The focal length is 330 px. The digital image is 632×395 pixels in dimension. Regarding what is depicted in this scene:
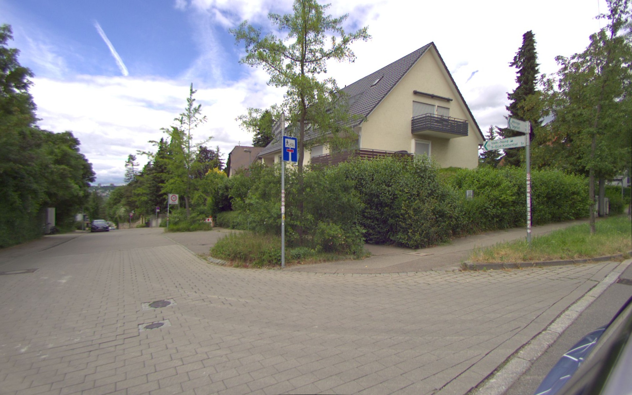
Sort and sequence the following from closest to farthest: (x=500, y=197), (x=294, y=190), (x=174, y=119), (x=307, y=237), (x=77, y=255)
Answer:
(x=294, y=190), (x=307, y=237), (x=77, y=255), (x=500, y=197), (x=174, y=119)

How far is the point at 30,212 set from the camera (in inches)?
779

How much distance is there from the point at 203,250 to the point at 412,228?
23.5 feet

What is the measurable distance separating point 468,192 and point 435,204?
307 centimetres

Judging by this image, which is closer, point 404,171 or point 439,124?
point 404,171

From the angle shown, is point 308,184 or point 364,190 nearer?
point 308,184

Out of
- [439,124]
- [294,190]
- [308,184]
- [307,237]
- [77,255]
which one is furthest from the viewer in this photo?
[439,124]

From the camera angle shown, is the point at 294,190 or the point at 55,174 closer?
the point at 294,190

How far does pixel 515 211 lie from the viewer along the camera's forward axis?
13991 mm

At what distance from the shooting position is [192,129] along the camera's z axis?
3061cm

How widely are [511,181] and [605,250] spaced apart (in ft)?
20.2

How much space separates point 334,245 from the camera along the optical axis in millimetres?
9218

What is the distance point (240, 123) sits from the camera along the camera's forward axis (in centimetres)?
1122

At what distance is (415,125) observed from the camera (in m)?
23.3

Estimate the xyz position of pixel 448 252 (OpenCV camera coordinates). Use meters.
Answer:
(3.82, 1.59, 9.15)

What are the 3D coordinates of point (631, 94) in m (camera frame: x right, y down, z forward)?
(12.57, -3.76, 12.86)

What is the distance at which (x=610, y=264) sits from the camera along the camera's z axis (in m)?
6.94

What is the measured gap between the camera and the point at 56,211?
125 ft

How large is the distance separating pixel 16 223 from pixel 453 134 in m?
27.2

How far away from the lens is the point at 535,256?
7.11 m

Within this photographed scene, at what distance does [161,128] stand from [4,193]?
1673 cm

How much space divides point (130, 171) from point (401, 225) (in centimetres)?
8007

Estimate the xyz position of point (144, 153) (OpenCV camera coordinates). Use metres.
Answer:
(-14.84, -3.45, 28.98)
